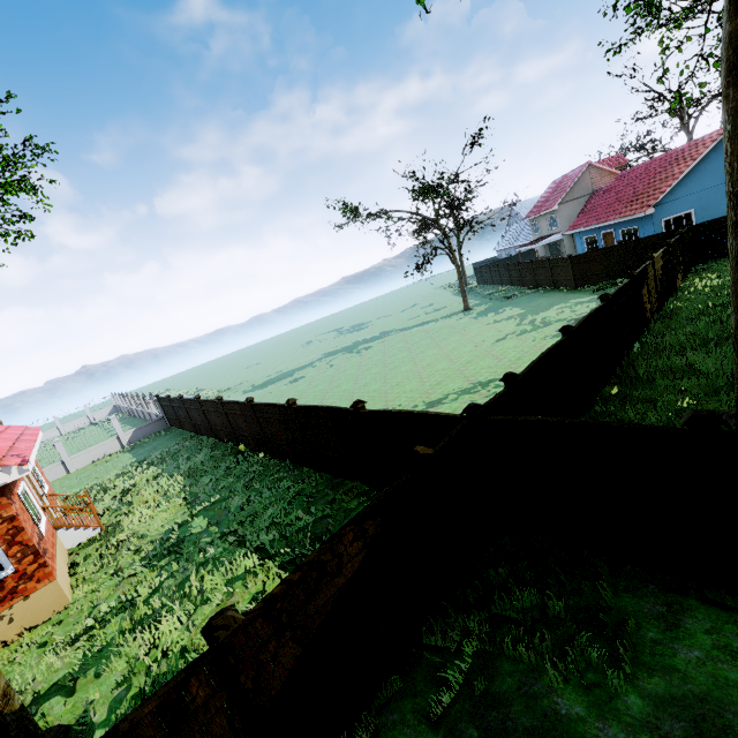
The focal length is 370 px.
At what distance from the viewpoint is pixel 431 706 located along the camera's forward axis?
4574mm

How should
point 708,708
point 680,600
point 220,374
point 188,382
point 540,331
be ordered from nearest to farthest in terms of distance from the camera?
1. point 708,708
2. point 680,600
3. point 540,331
4. point 220,374
5. point 188,382

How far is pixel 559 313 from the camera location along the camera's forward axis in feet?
70.0

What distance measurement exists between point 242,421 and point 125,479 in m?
7.57

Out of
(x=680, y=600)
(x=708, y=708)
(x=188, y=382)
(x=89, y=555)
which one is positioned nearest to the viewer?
(x=708, y=708)

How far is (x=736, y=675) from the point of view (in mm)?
3928

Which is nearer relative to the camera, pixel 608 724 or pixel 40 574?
pixel 608 724

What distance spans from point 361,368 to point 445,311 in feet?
55.7

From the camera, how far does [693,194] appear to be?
23.5 metres

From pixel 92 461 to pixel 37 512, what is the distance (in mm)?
14959

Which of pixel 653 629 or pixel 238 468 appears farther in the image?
pixel 238 468

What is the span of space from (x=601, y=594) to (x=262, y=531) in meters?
7.38

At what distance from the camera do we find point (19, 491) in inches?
396

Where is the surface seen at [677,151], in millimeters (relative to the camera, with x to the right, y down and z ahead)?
(21447, -15113, 25656)

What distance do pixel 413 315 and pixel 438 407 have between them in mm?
32239

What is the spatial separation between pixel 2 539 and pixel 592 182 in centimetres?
5095

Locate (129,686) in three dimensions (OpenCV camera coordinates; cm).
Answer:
(-413, 548, 637)

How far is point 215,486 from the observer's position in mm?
13234

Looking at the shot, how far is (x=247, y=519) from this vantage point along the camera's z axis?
1023cm

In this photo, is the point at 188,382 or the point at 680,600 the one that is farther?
the point at 188,382

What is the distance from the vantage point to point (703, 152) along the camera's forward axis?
22.6 m

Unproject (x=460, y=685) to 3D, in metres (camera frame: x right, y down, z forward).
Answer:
(1.17, 4.02, 4.69)

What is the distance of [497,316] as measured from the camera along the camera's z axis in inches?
1036
